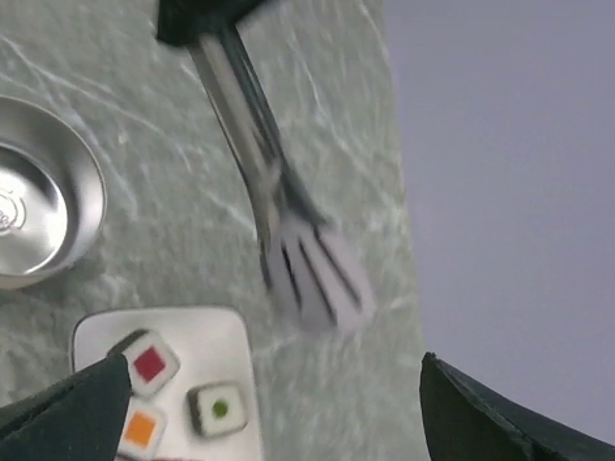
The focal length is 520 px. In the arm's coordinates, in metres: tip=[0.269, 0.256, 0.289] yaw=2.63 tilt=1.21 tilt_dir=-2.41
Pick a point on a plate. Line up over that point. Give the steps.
Plate: at (208, 337)
Going straight down, the gripper lands at: (26, 396)
Gap right in the image ≈ 0.134 m
Gap up in the image ≈ 0.053 m
Image right, in the arm's axes = (cos(yaw), sin(yaw)) = (cos(2.63), sin(2.63)) = (-0.872, 0.490)
Image up, in the arm's axes = (-sin(yaw), cos(yaw)) = (-0.490, -0.872)
Move = gap right · image right + gap up · image up = 0.134 · (-0.872, 0.490) + 0.053 · (-0.490, -0.872) = (-0.143, 0.019) m
Goal = tip + move = (0.269, 0.256) + (-0.143, 0.019) = (0.126, 0.275) m
Distance to move = √((-0.143)² + 0.019²) = 0.144 m
Lined up before moving (within 0.02 m)? 0.144 ≥ 0.02, so no
